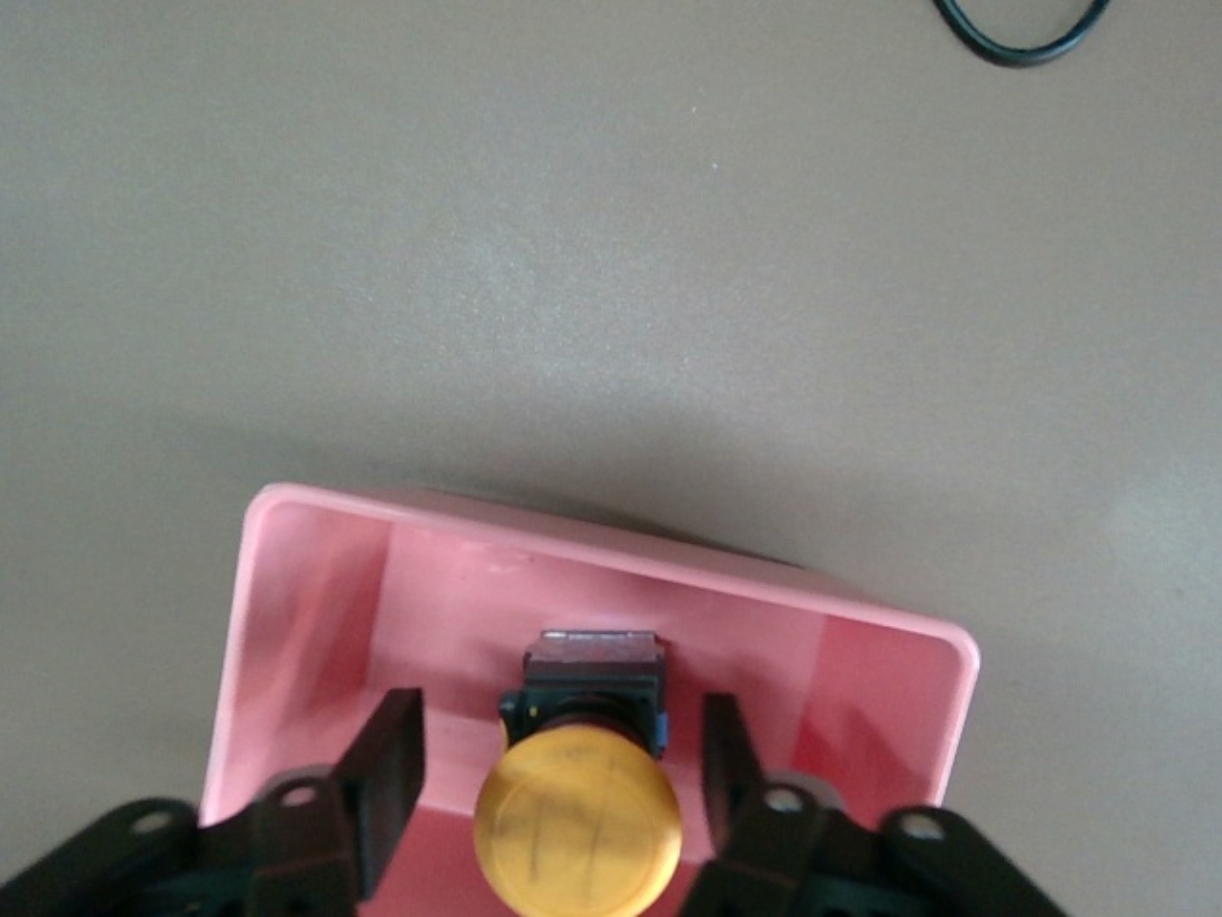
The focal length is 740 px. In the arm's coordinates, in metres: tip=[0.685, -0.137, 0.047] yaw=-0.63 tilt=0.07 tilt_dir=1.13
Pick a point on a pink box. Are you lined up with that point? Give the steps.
Pink box: pixel (575, 537)
Spot straight below the gripper: (567, 730)
Gap right in the image ≈ 0.003 m
Gap up in the image ≈ 0.044 m
Image right, in the arm's axes = (cos(yaw), sin(yaw)) = (cos(-0.63), sin(-0.63)) = (0.808, -0.589)
Image up, in the arm's axes = (-sin(yaw), cos(yaw)) = (0.589, 0.808)
Move = gap right * image right + gap up * image up = 0.003 * (0.808, -0.589) + 0.044 * (0.589, 0.808) = (0.028, 0.034) m
Goal = tip + move = (0.685, -0.137) + (0.028, 0.034) = (0.713, -0.103) m
Length of the move = sqrt(0.028^2 + 0.034^2) = 0.044 m
Lined up (within 0.02 m)? 0.044 >= 0.02, so no
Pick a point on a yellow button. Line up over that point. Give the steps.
Yellow button: pixel (579, 824)
Spot straight below the gripper: (567, 730)
Gap right in the image ≈ 0.004 m
Gap up in the image ≈ -0.004 m
Image right, in the arm's axes = (cos(yaw), sin(yaw)) = (cos(-0.63), sin(-0.63)) = (0.808, -0.589)
Image up, in the arm's axes = (-sin(yaw), cos(yaw)) = (0.589, 0.808)
Move = gap right * image right + gap up * image up = 0.004 * (0.808, -0.589) + (-0.004) * (0.589, 0.808) = (0.001, -0.006) m
Goal = tip + move = (0.685, -0.137) + (0.001, -0.006) = (0.686, -0.143) m
Length of the move = sqrt(0.001^2 + (-0.006)^2) = 0.006 m
Lined up already (within 0.02 m)? 0.006 < 0.02, so yes
